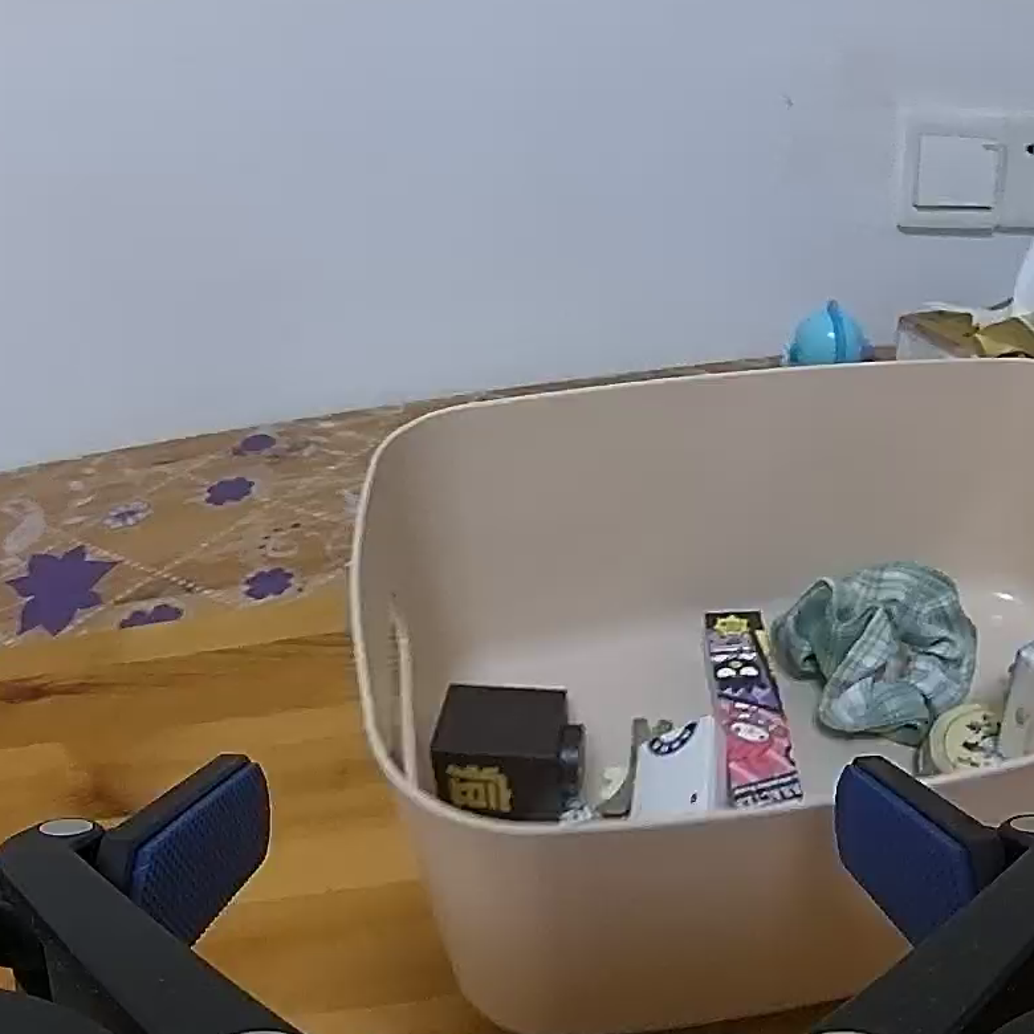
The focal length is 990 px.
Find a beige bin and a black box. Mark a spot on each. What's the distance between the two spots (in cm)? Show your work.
Beige bin: pixel (545, 541), depth ≈ 38.8 cm
Black box: pixel (501, 744), depth ≈ 30.0 cm
Difference in the image plane ≈ 6.3 cm
Depth difference = 38.8 - 30.0 = 8.8 cm
Straight-line distance = √(difference in the image plane² + depth difference²) = √(6.3² + 8.8²) = 10.8 cm
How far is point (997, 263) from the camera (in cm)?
68.1
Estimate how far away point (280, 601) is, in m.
0.464
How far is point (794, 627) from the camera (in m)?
0.377
